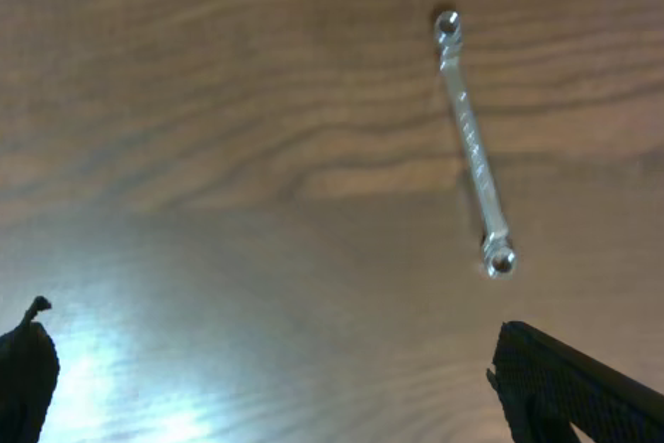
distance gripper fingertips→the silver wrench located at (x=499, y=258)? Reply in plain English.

24.3 centimeters away.

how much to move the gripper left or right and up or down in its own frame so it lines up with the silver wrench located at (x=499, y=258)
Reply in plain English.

Move 14.4 centimeters right and 8.7 centimeters down.

